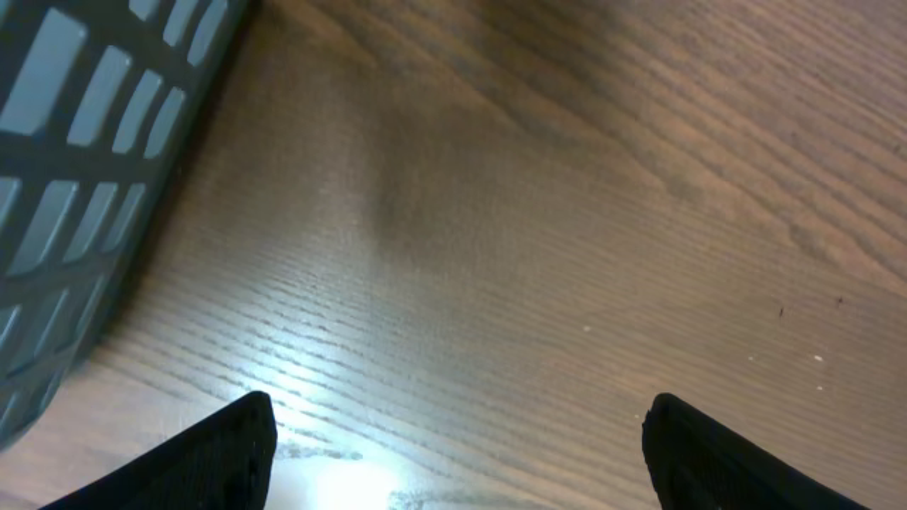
Q1. Measured only along the gripper's pointing direction, how far away from the fingertips is the gray basket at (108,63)?
A1. 0.052 m.

Q2. What left-right shift would put the TCP in line with the gray basket?
A2. 0.086 m left.

Q3. Quick one: in the hand's frame, is the gray basket up or down from the tool line, and how far?
A3. 0.065 m up.

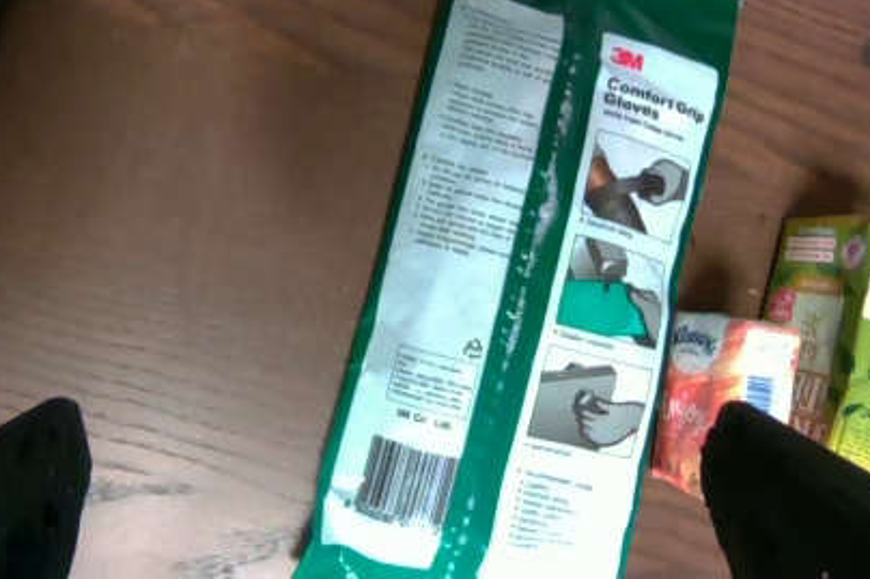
Q4. Measured only along the gripper's pointing direction, how far away from the fingertips is the orange packet at (733,356)?
A4. 0.146 m.

Q5. What left-right shift would put the TCP in line with the green packet at (487,440)?
A5. 0.040 m right.

Q6. Quick one: in the hand's frame, is the green packet at (487,440) up or down from the tool line, and how far?
A6. 0.143 m down.

